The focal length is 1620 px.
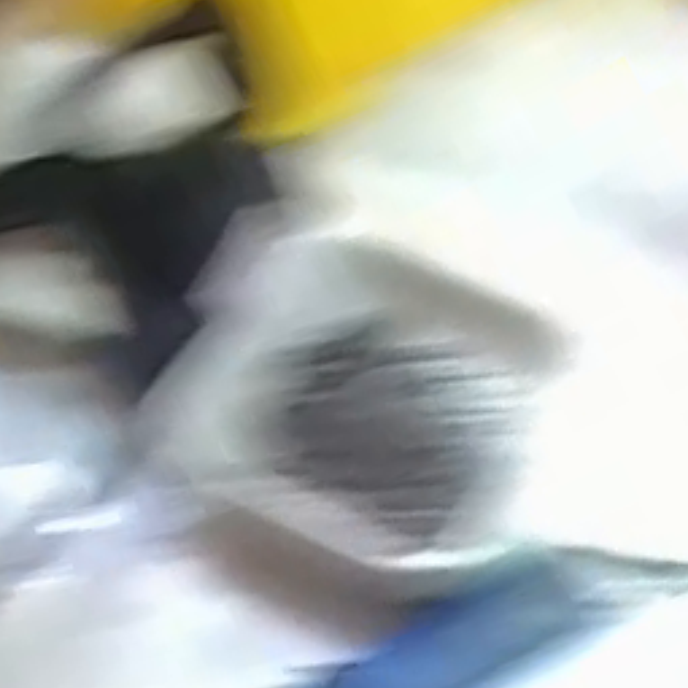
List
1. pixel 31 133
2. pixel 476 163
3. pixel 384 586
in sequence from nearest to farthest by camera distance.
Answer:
1. pixel 384 586
2. pixel 31 133
3. pixel 476 163

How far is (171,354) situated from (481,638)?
102mm

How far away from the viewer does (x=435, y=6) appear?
19.88 inches

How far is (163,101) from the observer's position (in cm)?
40.3

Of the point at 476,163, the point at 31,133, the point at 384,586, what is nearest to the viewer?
the point at 384,586

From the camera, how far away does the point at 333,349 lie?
16.26 inches

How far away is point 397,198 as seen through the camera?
466mm

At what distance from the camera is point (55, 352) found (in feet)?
1.411

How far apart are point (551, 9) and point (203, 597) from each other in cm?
23.3

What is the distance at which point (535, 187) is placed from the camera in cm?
45.9

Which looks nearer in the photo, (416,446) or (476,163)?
(416,446)

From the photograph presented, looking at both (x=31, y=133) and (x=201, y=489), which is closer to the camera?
(x=201, y=489)

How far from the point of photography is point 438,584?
1.208 ft

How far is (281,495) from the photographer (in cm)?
37.4

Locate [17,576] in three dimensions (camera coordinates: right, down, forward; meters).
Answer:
(-0.075, 0.053, 0.377)

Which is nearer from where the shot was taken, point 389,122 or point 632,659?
point 632,659

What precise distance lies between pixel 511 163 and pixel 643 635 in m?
0.159

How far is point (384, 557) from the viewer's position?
14.17 inches

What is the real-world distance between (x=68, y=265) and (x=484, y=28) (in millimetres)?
166

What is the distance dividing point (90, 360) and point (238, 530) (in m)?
0.083

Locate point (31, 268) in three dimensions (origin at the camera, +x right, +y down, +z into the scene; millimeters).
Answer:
(-80, -19, 423)

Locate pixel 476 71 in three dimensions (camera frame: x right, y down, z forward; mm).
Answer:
(41, -84, 500)

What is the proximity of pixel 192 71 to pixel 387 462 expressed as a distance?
10.5 centimetres
